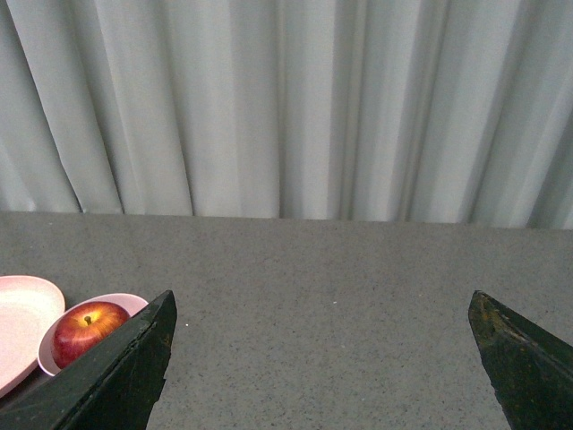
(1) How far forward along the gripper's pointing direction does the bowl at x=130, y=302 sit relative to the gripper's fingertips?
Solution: roughly 26 cm
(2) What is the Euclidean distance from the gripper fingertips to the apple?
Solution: roughly 36 cm
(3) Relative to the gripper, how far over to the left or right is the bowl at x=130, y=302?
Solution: left by 21 cm
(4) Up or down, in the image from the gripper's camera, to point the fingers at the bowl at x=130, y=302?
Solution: down
